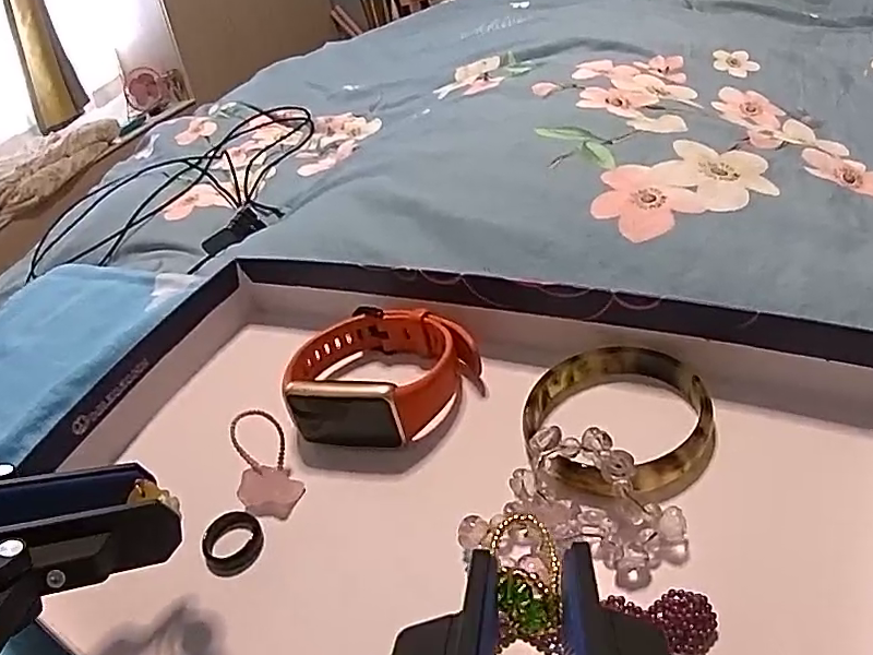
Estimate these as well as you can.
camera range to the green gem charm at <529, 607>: 17.0 cm.
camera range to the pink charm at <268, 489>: 21.2 cm.
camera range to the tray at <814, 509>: 18.1 cm.
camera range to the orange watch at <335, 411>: 21.8 cm.
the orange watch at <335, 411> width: 7.3 cm.
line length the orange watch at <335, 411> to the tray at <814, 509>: 15.4 cm.
